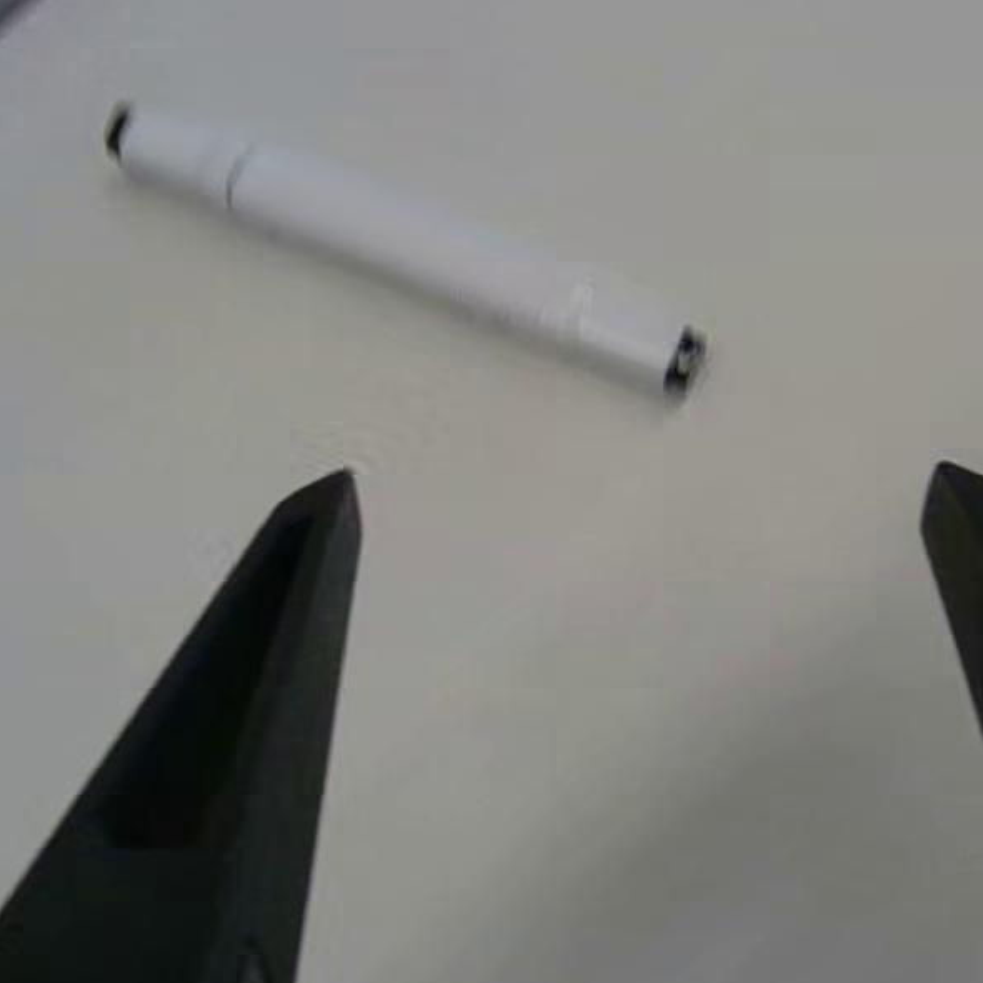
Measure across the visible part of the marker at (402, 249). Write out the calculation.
Real span: about 2.1 cm
Edges: (391, 277), (422, 200)
Span in the image = sqrt((422 - 391)^2 + (277 - 200)^2) = 83 px
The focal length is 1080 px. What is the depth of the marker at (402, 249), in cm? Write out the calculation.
Depth = focal length * real span / span in the image = 1080 * 2.1 / 83 = 27.3 cm
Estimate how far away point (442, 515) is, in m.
0.255
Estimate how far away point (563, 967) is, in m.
0.238
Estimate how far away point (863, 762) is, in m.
0.235
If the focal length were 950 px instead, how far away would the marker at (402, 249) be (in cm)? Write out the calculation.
Depth = focal length * real span / span in the image = 950 * 2.1 / 83 = 24.0 cm
